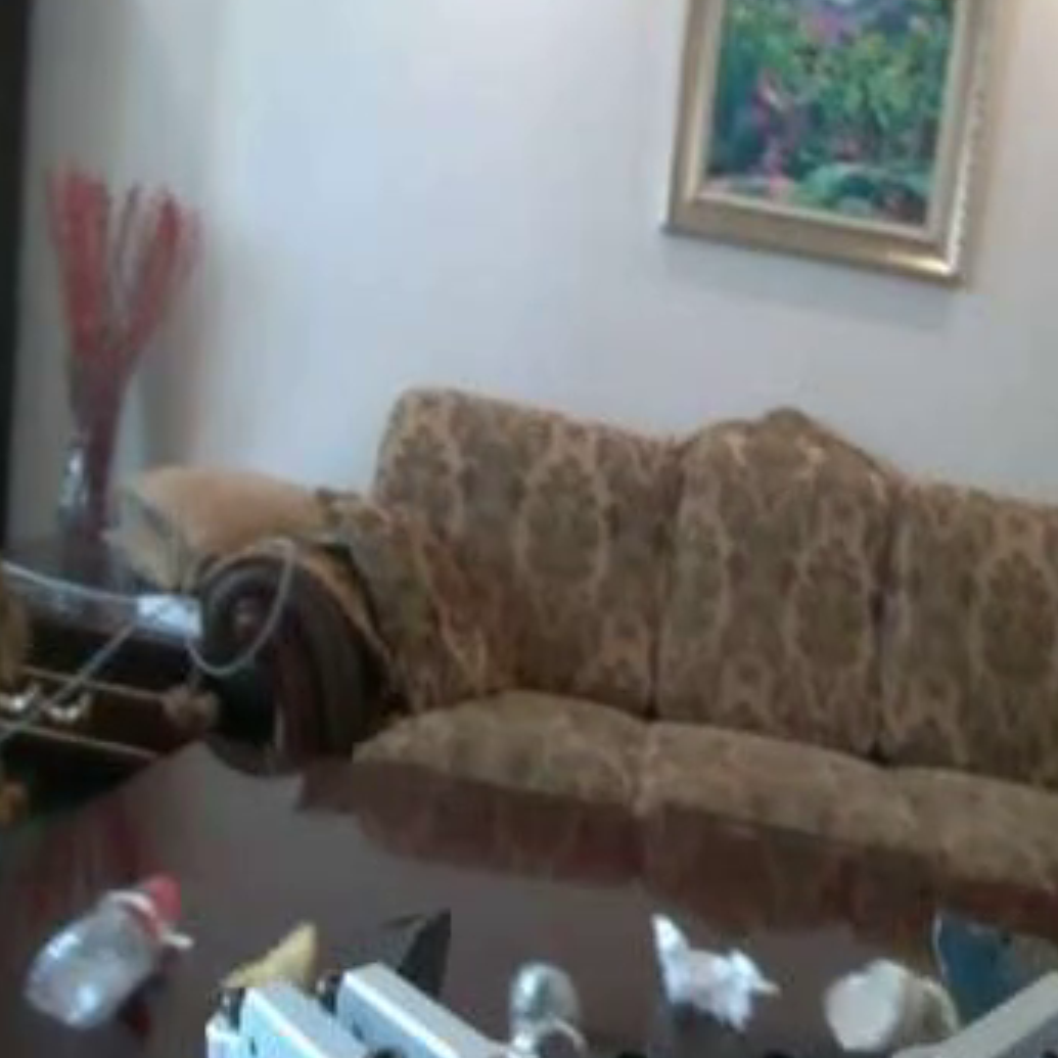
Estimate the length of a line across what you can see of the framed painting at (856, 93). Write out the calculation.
True span ≈ 78.9 cm
Edge pixels: (685, 75), (984, 108)
Span in the image = √((984 - 685)² + (108 - 75)²) = 301 px
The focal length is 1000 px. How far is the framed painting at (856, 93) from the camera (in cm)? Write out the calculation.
Distance from the camera = focal length × true span / span in the image = 1000 × 78.9 / 301 = 262.1 cm
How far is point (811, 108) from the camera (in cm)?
265.4
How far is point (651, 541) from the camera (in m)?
2.46
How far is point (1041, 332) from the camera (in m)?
2.67
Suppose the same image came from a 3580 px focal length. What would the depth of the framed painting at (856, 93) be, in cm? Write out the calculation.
Distance from the camera = focal length × true span / span in the image = 3580 × 78.9 / 301 = 938.4 cm
